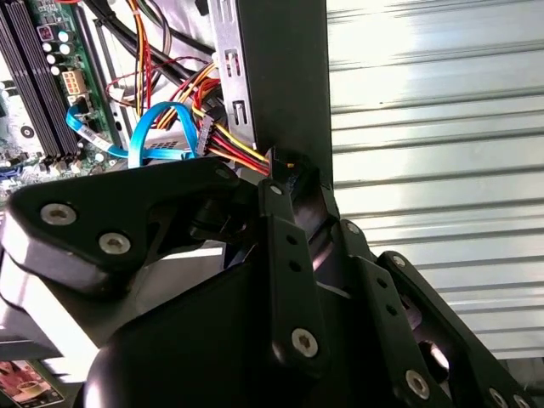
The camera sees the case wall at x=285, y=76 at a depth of 5.8 inches.
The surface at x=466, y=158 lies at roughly 13.6 inches from the camera.
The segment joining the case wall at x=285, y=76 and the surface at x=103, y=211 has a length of 4.0 inches.
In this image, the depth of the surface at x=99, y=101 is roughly 12.1 inches.
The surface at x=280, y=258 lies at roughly 3.3 inches from the camera.
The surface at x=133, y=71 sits 12.0 inches from the camera.
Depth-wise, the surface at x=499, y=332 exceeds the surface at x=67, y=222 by 15.2 inches.
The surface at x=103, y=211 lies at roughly 3.0 inches from the camera.
